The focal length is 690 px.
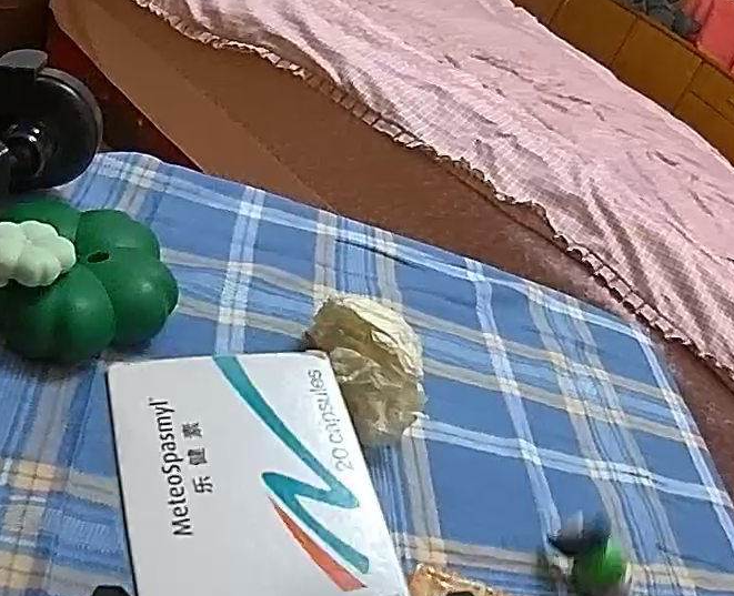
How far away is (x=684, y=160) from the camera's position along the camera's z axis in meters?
1.566

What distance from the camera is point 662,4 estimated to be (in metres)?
2.870

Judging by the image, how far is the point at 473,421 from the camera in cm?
33.0

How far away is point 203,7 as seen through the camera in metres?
1.198

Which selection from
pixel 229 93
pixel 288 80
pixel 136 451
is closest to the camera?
pixel 136 451

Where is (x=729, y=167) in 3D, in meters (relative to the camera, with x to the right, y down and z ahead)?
(1.179, -0.473, 1.991)

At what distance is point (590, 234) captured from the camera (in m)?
0.883

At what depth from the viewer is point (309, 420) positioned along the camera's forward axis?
13.6 cm

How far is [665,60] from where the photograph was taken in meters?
2.881

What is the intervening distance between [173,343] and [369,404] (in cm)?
8.9

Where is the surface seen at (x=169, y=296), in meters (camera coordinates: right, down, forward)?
(-0.084, -0.002, 0.285)

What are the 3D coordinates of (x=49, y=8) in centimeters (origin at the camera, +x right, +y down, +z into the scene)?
(-76.7, -77.5, 149.6)

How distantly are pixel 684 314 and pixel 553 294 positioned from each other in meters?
0.432

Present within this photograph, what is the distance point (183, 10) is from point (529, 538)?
1217mm

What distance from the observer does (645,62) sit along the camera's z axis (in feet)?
9.643

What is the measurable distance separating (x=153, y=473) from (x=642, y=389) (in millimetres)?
392

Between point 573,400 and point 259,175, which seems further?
point 259,175

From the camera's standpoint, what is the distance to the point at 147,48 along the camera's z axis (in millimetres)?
1286

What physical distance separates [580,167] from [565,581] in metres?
0.793

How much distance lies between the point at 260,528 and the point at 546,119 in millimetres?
1250

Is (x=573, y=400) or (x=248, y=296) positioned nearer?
(x=248, y=296)

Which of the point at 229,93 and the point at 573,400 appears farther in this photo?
the point at 229,93

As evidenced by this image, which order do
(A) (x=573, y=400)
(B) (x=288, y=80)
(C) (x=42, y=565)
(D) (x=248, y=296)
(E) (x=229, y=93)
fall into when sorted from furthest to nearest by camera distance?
(E) (x=229, y=93), (B) (x=288, y=80), (A) (x=573, y=400), (D) (x=248, y=296), (C) (x=42, y=565)
